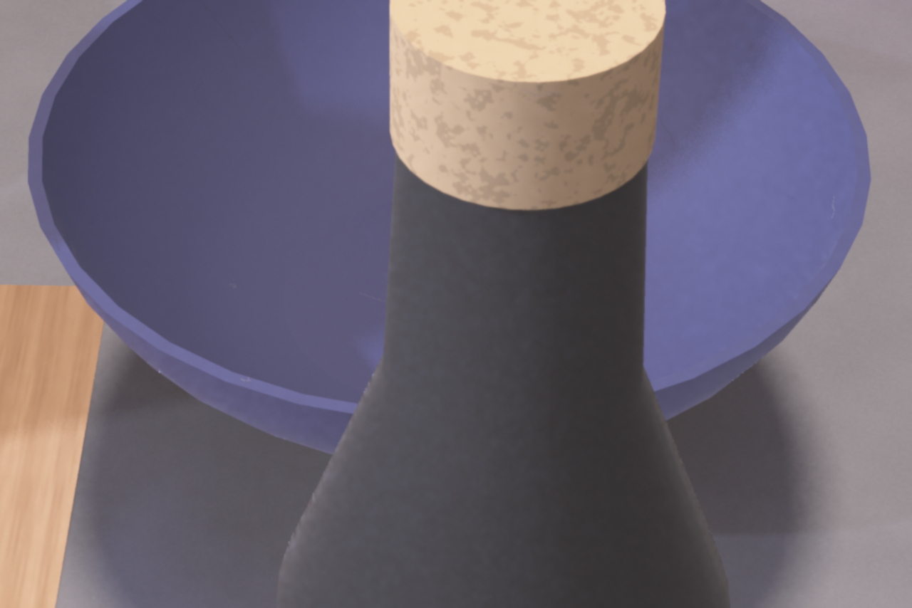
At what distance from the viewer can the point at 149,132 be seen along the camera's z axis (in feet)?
1.970

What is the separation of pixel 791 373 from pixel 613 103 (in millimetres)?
314

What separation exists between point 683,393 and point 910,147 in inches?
6.48

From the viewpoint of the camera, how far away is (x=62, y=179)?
0.564 meters

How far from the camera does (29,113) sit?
0.651m

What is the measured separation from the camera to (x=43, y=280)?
1.973 ft

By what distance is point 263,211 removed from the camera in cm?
61.1

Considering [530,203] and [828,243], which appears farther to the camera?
[828,243]

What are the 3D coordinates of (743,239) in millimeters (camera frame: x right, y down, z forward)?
(66, -15, 588)

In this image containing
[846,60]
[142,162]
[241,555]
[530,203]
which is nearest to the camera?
[530,203]

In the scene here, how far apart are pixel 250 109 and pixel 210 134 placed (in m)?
0.013

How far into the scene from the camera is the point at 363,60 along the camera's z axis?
2.077 ft

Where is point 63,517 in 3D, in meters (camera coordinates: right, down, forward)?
(-0.083, 0.045, 0.542)

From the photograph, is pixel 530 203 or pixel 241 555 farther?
pixel 241 555

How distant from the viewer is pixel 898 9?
693 mm

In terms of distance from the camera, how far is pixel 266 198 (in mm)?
614

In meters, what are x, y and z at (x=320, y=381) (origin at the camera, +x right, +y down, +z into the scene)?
(-0.030, 0.017, 0.569)

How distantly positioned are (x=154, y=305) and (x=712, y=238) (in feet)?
0.426

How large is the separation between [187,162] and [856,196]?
0.523 ft

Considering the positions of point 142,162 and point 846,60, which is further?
point 846,60

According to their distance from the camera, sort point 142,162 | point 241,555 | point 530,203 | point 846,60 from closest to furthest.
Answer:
point 530,203
point 241,555
point 142,162
point 846,60

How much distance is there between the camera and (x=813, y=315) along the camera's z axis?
59.6 centimetres

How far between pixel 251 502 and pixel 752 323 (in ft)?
0.377
